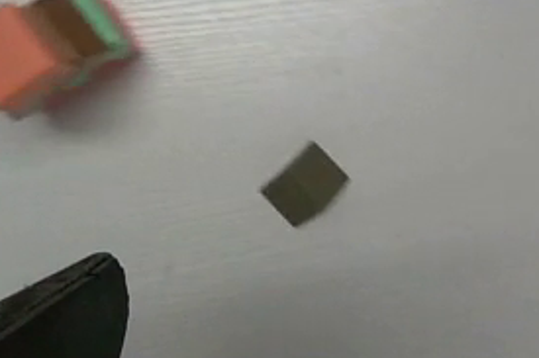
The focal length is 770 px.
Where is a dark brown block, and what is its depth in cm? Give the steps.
Pixel: (310, 180)
Edge pixels: (278, 212), (332, 163)
Apparent span = √((332 − 278)² + (212 − 163)²) = 73 px
True span ≈ 3.8 cm
Depth = focal length × true span / apparent span = 770 × 3.8 / 73 = 40.1 cm
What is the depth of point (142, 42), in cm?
39.4
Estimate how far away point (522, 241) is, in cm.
43.0
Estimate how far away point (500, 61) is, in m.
0.420
